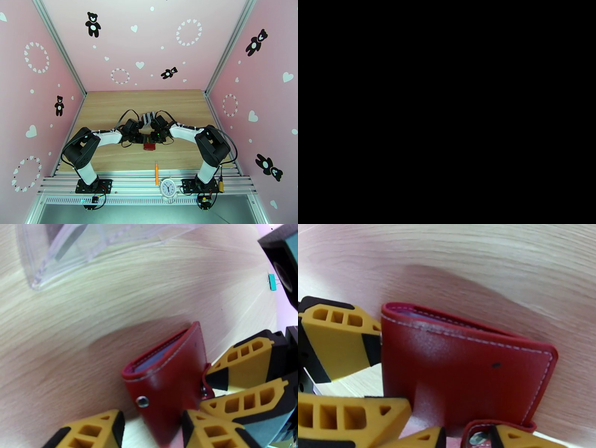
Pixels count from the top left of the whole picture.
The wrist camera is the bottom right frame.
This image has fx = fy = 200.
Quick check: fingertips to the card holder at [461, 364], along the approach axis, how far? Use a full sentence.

The axial distance from the jaws to the card holder at [461, 364] is 7 millimeters.

